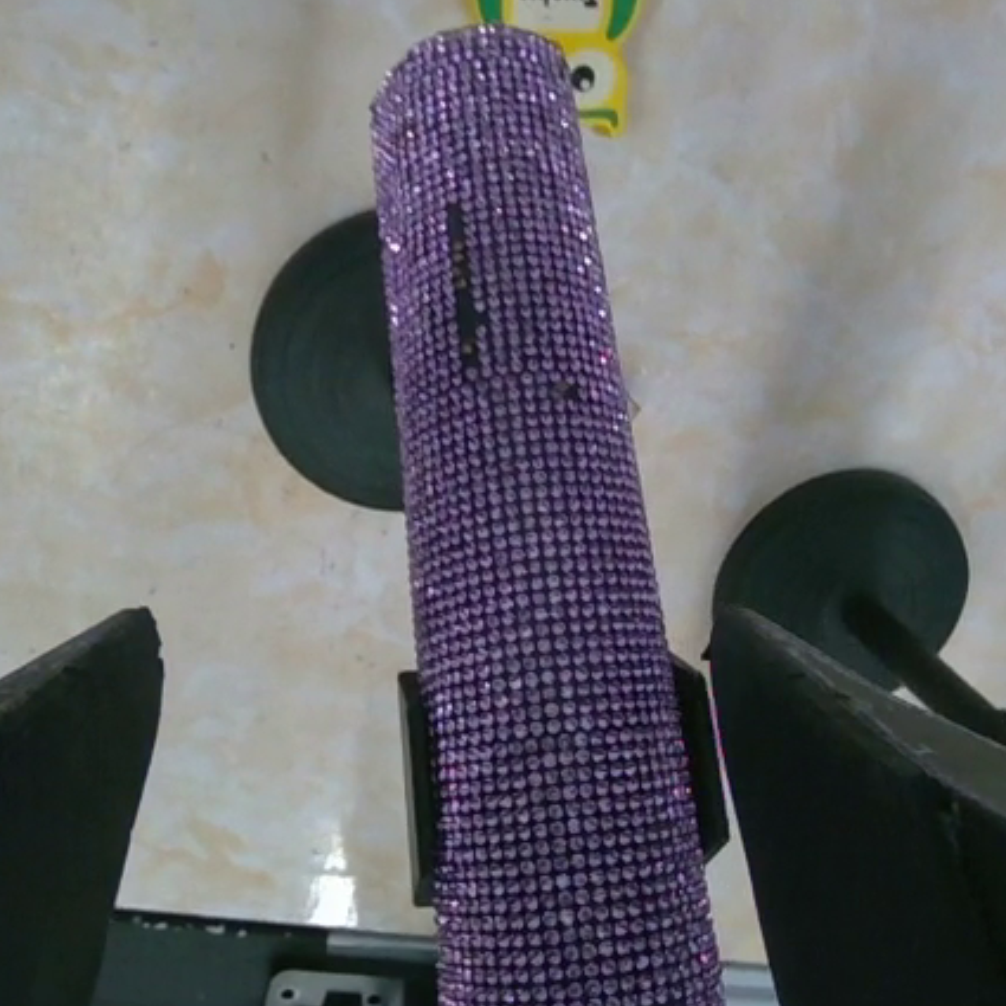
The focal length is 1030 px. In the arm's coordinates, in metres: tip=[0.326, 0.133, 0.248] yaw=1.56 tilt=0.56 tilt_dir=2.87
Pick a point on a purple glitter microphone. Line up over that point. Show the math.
Purple glitter microphone: pixel (569, 874)
Spot straight below the gripper: (435, 621)
Offset right in the picture ≈ 0.013 m
Offset up in the picture ≈ -0.023 m
Picture right, in the arm's axes = (cos(yaw), sin(yaw)) = (cos(1.56), sin(1.56)) = (0.011, 1.000)
Picture up, in the arm's axes = (-sin(yaw), cos(yaw)) = (-1.000, 0.011)
Move = offset right × picture right + offset up × picture up = 0.013 × (0.011, 1.000) + (-0.023) × (-1.000, 0.011) = (0.023, 0.013) m
Goal = tip + move = (0.326, 0.133) + (0.023, 0.013) = (0.349, 0.146) m
Length of the move = √(0.023² + 0.013²) = 0.026 m
Already lined up (within 0.02 m)? 0.026 ≥ 0.02, so no
